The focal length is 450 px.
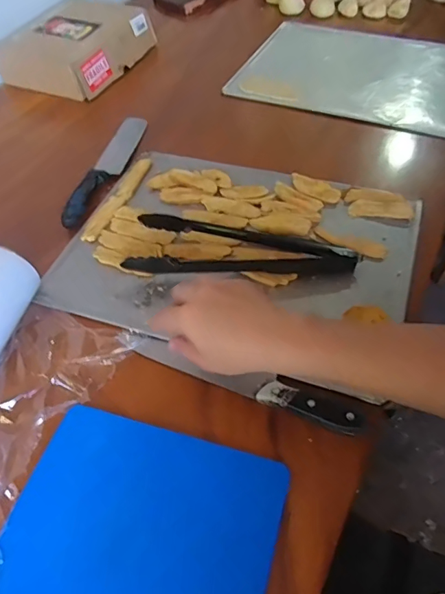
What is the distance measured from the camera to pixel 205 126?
0.83 meters

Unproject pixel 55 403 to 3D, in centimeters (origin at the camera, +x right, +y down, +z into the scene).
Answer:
(-17.6, 11.2, 47.4)

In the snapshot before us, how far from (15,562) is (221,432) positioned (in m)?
0.21

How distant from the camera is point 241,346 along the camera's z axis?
38.3cm

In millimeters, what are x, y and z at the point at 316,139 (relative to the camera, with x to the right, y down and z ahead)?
(155, -258, 743)

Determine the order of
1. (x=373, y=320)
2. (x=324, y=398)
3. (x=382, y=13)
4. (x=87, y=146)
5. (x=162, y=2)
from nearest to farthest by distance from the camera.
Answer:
1. (x=324, y=398)
2. (x=373, y=320)
3. (x=87, y=146)
4. (x=382, y=13)
5. (x=162, y=2)

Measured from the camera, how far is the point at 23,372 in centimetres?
48.5

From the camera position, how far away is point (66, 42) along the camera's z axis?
0.88 m

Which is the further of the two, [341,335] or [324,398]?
[324,398]

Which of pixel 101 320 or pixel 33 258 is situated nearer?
pixel 101 320

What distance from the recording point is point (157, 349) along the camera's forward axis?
1.688 ft

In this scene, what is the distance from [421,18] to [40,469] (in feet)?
4.04

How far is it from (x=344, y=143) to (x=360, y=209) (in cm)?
17.1

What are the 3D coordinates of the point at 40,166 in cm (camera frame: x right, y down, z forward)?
(-36.0, -25.8, 89.4)

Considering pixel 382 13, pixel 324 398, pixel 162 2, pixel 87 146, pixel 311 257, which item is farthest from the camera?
pixel 162 2

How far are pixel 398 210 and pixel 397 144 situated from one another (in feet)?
0.57

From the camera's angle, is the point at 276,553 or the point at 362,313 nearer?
the point at 276,553

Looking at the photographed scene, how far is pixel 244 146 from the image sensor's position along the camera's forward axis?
2.651 ft

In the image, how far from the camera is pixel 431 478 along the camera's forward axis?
1.11 m

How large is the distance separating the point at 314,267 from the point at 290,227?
0.07m

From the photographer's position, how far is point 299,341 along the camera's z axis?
0.37 meters

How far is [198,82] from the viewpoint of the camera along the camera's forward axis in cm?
89.9

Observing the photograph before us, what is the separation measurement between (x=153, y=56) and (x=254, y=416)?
0.87m
